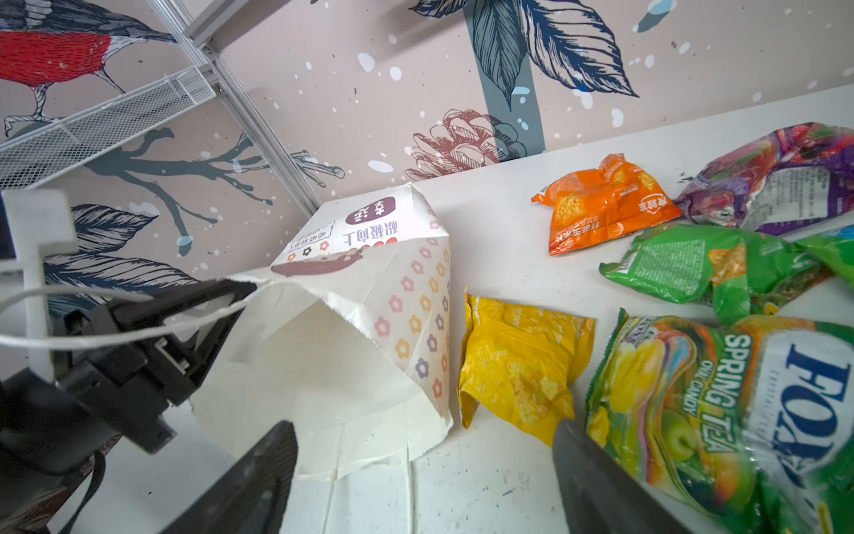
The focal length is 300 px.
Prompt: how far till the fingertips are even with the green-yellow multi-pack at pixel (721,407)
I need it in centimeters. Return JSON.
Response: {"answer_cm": 4.2}

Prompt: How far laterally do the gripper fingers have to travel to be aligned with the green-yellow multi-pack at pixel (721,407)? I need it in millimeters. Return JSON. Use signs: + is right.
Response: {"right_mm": 148}

